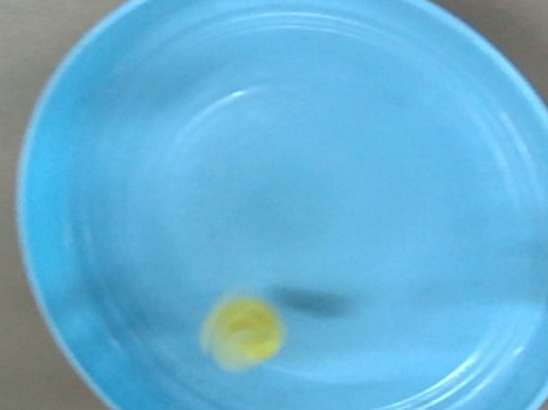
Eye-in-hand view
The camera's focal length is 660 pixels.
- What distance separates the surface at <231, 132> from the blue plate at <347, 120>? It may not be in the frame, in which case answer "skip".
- 41 millimetres.
